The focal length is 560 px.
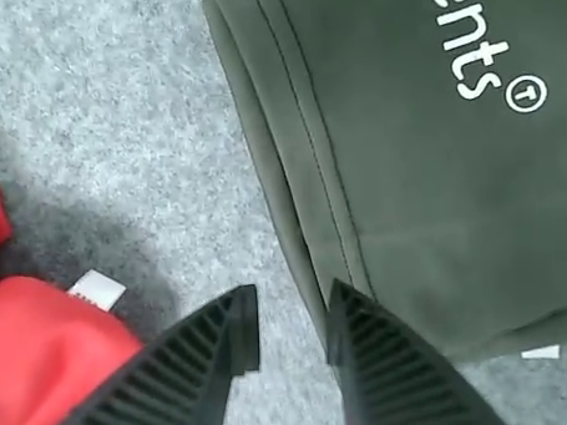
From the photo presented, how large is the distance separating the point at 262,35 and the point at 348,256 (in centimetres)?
8.6

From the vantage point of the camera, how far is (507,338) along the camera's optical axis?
0.219m

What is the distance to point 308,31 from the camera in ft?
0.598

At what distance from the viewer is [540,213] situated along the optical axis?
204mm

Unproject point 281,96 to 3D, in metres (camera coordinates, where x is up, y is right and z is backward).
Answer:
(0.039, -0.001, -0.187)

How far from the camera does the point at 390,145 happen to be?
0.653ft

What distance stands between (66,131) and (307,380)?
133mm

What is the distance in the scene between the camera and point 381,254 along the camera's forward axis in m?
0.211

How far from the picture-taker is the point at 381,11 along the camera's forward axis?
18.1 centimetres

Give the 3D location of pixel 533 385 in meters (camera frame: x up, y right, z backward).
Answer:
(-0.069, 0.100, -0.225)

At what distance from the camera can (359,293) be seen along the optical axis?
0.127m

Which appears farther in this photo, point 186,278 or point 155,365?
point 186,278

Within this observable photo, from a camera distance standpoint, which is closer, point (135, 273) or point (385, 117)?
point (385, 117)

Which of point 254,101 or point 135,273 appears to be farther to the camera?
point 135,273

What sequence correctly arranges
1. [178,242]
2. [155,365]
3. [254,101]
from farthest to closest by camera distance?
[178,242], [254,101], [155,365]

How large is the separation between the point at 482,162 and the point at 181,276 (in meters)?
0.120

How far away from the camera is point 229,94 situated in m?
0.197

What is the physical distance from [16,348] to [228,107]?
103 millimetres

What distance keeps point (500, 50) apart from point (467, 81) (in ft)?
0.046

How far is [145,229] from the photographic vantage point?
0.699 feet

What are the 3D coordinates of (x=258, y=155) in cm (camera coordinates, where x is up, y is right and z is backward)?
(2.0, -0.9, -20.0)

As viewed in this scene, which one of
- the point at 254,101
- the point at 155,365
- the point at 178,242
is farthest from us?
the point at 178,242

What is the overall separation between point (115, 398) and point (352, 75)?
133 mm
